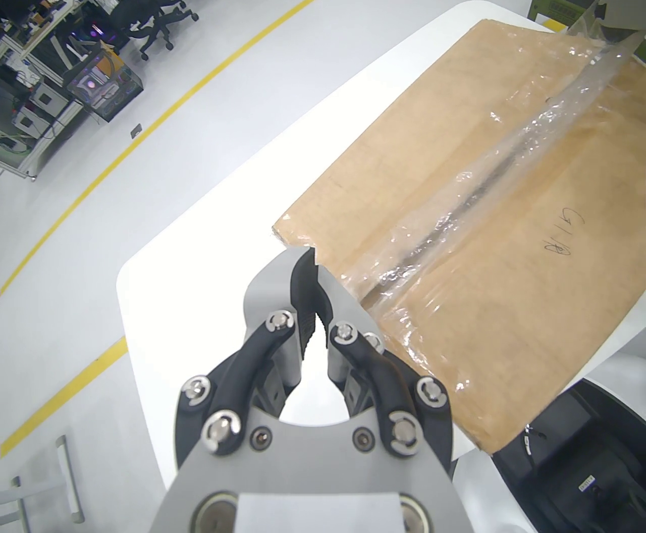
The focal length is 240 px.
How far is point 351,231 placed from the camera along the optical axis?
202mm

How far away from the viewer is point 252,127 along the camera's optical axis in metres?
1.439

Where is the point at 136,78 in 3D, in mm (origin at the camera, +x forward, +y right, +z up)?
(2040, -1615, 1737)

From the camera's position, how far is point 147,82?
6.839 ft

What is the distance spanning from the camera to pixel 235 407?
0.210 ft

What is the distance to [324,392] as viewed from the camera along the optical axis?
336 mm

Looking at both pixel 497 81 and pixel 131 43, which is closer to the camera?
pixel 497 81

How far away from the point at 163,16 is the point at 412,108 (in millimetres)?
3330

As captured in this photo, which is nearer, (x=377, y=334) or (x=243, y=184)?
(x=377, y=334)

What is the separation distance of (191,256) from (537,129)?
1.725ft

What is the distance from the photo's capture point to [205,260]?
0.465m

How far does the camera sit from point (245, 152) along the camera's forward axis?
4.584ft

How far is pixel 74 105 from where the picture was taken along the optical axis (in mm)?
2129

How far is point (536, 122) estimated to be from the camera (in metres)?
0.173

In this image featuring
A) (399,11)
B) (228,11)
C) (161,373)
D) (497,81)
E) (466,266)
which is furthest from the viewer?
(228,11)

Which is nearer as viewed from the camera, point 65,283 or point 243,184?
point 243,184

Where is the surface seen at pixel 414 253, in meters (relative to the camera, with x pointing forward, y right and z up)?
(0.178, 0.075, 0.012)

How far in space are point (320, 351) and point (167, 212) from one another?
1.513 meters

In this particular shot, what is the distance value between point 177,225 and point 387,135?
0.467 meters

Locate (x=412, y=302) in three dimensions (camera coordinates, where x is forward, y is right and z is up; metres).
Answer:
(0.169, 0.069, -0.023)

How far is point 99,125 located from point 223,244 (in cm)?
286.9

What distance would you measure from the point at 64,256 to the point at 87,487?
157.1 cm

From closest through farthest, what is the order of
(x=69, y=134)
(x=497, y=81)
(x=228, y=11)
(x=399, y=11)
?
1. (x=497, y=81)
2. (x=399, y=11)
3. (x=228, y=11)
4. (x=69, y=134)
